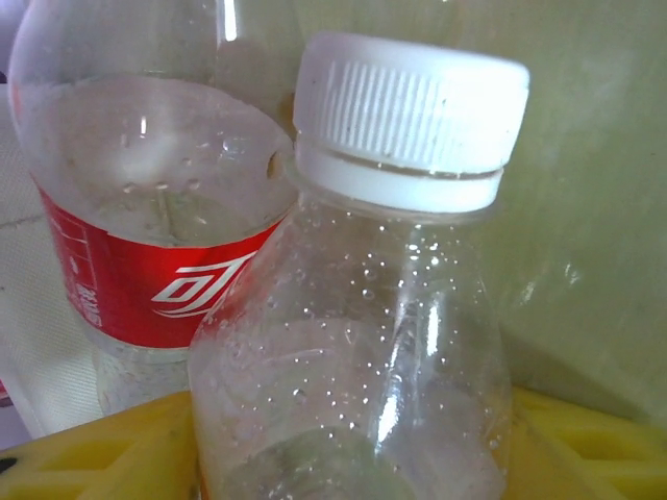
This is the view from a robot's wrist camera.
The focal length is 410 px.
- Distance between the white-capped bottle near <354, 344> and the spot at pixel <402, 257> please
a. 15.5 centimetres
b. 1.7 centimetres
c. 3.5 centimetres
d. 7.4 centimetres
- b.
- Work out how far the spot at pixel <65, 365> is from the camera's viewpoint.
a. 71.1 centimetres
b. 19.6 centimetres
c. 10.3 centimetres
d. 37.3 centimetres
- b.
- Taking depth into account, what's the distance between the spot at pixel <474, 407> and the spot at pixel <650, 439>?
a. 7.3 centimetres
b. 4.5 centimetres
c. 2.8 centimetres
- c.
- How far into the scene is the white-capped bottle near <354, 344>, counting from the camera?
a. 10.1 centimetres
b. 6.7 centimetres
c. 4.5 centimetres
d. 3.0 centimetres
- b.
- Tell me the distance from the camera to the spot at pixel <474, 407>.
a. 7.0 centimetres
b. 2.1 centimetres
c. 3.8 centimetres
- a.
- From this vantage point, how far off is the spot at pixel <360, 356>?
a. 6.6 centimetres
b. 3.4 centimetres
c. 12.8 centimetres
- a.
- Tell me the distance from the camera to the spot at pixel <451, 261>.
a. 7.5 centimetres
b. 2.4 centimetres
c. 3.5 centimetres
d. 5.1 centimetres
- a.
